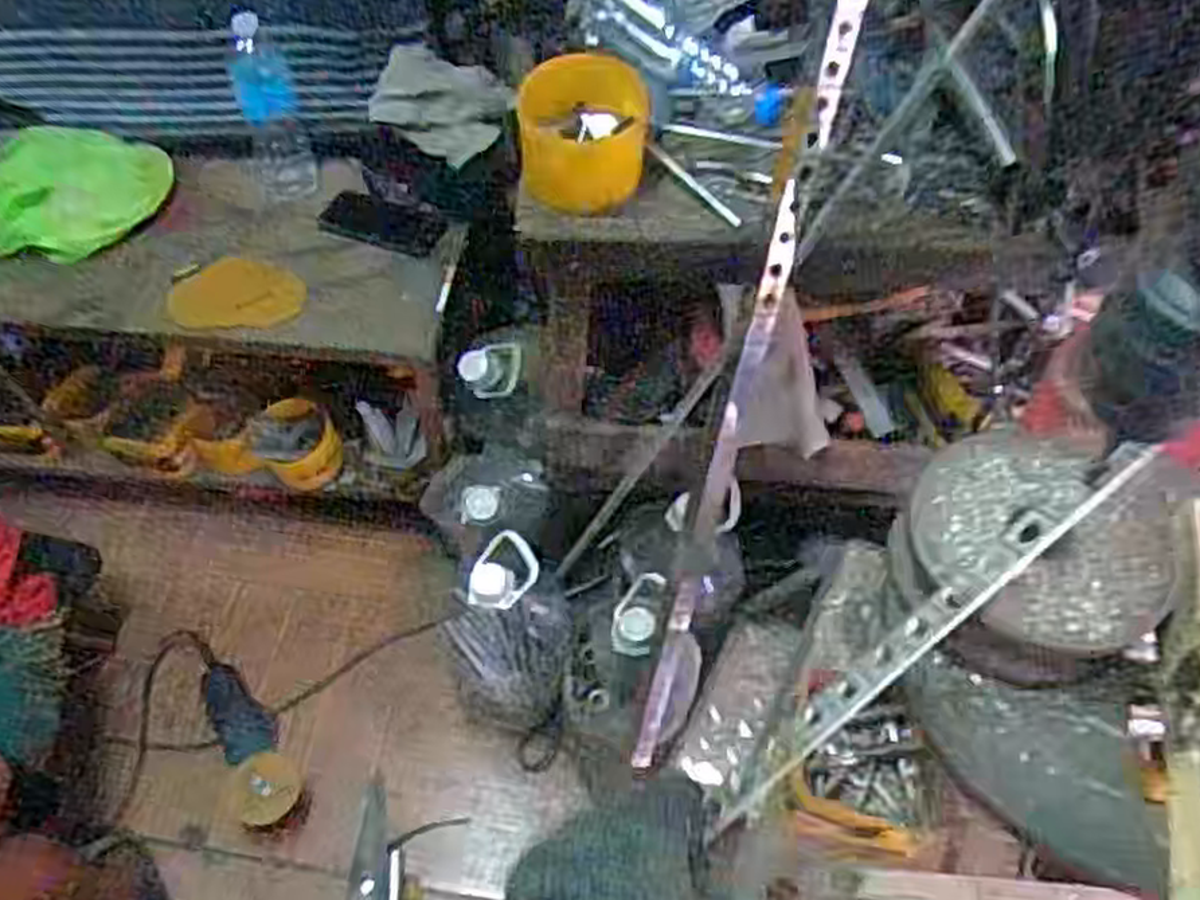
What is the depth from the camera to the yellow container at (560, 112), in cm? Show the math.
Edge pixels: (584, 51), (584, 215)
Real span across the view: about 14.7 cm
Span in the image = 215 - 51 = 164 px
Focal length: about 970 px
Distance from the camera = focal length * real span / span in the image = 970 * 14.7 / 164 = 86.9 cm
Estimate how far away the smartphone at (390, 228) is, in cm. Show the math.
Edge pixels: (325, 206), (440, 239)
Real span across the view: about 17.0 cm
Span in the image = sqrt((440 - 325)^2 + (239 - 206)^2) = 120 px
Distance from the camera = focal length * real span / span in the image = 970 * 17.0 / 120 = 137.4 cm
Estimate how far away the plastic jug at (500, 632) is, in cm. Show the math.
Edge pixels: (522, 534), (484, 722)
Real span across the view: about 25.7 cm
Span in the image = sqrt((522 - 484)^2 + (722 - 534)^2) = 192 px
Distance from the camera = focal length * real span / span in the image = 970 * 25.7 / 192 = 129.8 cm
